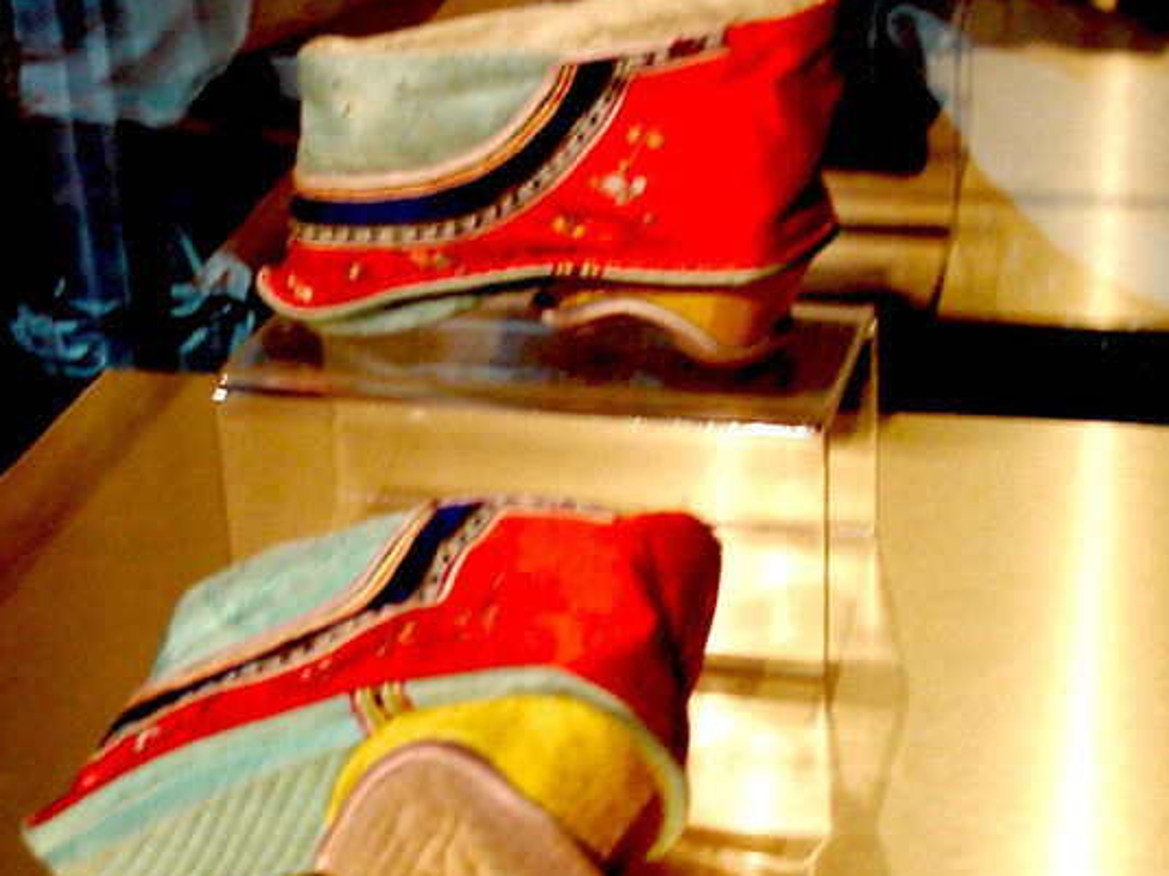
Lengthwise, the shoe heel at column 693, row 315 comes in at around 2.0 in.
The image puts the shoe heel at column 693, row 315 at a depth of 17.7 in.
